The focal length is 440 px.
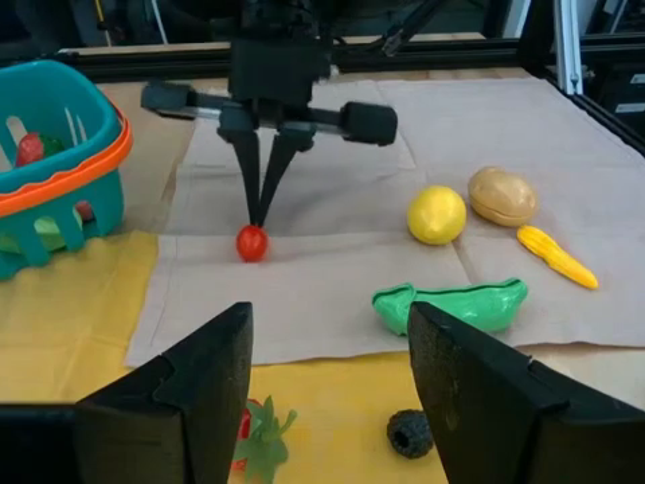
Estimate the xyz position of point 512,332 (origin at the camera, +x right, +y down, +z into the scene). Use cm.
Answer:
(11.9, 5.7, 27.9)

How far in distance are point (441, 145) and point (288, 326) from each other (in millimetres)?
285

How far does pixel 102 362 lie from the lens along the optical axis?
0.836ft

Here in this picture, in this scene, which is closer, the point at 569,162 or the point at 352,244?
the point at 352,244

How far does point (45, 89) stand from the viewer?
0.39 m

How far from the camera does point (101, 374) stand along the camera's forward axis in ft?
0.81

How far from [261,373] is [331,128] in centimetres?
18.4

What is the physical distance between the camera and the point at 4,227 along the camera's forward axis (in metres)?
0.27

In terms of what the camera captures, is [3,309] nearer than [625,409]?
No

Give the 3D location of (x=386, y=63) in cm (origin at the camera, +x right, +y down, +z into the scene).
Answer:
(9.1, -25.6, 63.4)

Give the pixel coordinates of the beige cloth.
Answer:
(398, 283)

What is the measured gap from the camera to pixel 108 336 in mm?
269

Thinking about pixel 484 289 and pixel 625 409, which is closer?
pixel 625 409

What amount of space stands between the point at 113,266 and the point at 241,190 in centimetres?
13.3

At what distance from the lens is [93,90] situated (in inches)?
12.64

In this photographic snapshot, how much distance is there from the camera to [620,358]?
0.27 meters

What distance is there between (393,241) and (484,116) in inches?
10.50

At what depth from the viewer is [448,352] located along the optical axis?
0.08 metres
